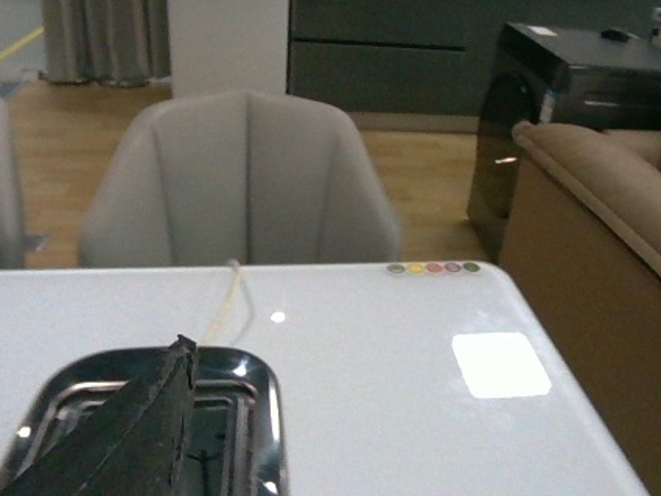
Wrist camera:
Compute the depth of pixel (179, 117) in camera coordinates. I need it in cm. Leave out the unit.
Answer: 98
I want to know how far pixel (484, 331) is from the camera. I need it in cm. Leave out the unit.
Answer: 76
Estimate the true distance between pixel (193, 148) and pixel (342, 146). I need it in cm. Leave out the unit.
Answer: 24
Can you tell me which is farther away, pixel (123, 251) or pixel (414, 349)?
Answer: pixel (123, 251)
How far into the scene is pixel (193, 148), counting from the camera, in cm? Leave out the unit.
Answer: 99
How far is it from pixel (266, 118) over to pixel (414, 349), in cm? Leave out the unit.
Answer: 48
